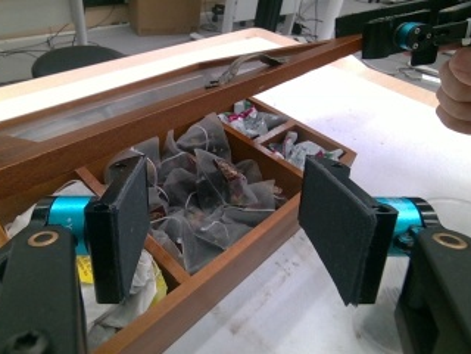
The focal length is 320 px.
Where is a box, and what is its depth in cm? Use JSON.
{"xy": [159, 16], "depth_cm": 249.8}
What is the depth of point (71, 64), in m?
1.000
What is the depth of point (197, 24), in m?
2.682
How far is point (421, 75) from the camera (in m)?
2.374
